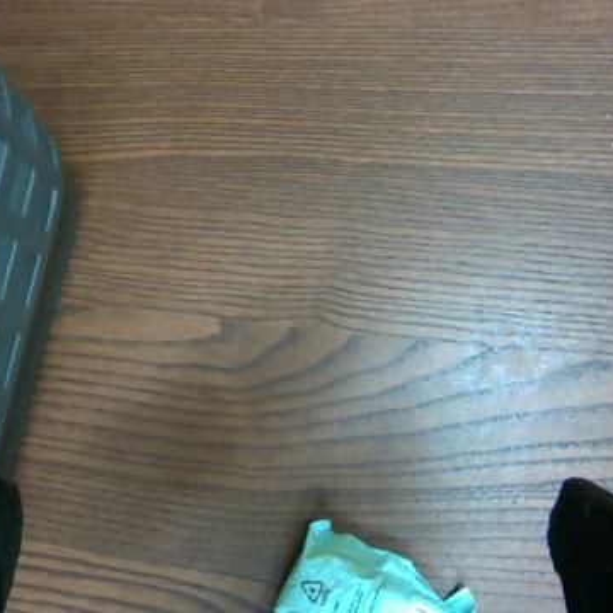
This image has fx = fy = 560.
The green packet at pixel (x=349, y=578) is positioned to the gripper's right.
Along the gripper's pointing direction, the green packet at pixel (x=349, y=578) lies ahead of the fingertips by 0.085 m.
